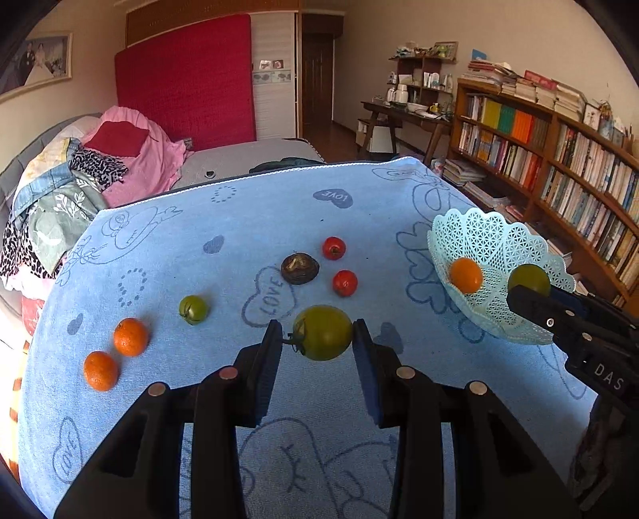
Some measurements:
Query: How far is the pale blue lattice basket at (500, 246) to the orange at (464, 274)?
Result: ~4.5 inches
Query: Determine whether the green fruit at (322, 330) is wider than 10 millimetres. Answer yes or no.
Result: yes
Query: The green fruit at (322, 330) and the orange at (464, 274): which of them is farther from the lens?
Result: the orange
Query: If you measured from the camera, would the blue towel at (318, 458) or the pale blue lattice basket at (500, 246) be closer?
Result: the blue towel
